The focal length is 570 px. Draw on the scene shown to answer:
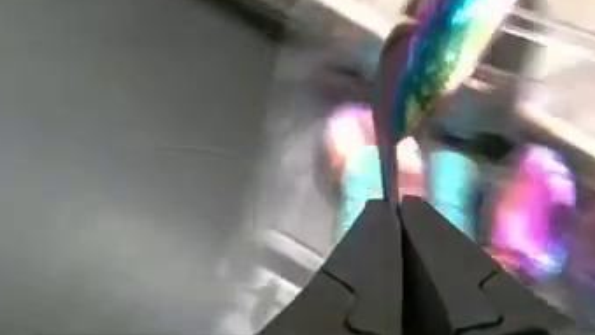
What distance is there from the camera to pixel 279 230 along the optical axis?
28.4 centimetres

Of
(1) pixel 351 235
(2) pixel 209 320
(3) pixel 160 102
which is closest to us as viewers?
(1) pixel 351 235

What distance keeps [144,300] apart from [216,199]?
0.057 meters

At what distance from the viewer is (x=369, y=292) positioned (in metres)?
0.070

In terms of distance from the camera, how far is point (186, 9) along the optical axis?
1.066 ft

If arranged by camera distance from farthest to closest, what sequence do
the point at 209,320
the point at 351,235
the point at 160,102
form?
the point at 160,102, the point at 209,320, the point at 351,235

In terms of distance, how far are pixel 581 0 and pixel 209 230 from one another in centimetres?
147.7

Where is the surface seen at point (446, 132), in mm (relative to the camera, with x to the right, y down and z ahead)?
(77, -18, 290)

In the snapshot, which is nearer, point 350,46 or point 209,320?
point 209,320

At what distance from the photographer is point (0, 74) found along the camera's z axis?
29.6 centimetres

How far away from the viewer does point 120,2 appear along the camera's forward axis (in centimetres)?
32.1

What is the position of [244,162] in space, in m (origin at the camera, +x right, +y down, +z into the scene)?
(-0.026, -0.003, 0.295)

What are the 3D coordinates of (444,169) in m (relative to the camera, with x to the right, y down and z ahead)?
(0.074, 0.001, 0.281)

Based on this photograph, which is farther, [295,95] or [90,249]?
[295,95]

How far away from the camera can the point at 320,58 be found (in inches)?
12.40

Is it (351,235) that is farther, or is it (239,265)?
(239,265)

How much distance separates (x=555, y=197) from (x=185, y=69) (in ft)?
0.671

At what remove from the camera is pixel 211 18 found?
0.324m

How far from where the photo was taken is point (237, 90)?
0.310m

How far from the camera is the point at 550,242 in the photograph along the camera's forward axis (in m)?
0.272

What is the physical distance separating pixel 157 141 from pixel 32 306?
0.093 meters

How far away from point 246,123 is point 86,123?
0.080 m
